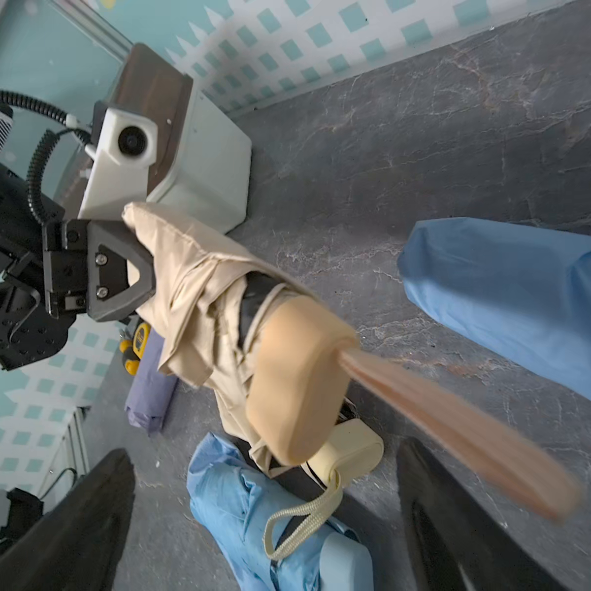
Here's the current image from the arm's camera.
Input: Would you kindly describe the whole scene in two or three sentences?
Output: A robotic arm reaches in from the left over a dark grey, marbled surface, holding a beige fabric-wrapped item with a peach-coloured end and a blurred strap. Blue fabric bundles lie at the right and the bottom, and a purple item and something yellow and black are at the left. Behind them are a pale box with a brown side and a white and teal checkered pattern.
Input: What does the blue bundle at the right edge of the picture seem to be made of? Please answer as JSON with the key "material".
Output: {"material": "fabric"}
Input: Estimate how far the handle located at (293, 378) sits to the left or right of the gripper tips.
Output: 0.4 inches right.
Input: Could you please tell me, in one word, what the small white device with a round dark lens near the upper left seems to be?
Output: Camera
Input: sideways and vertical correction to aim the gripper at the bunched beige sleeve located at (192, 266)?
Output: 1.1 inches left, 1.3 inches up.
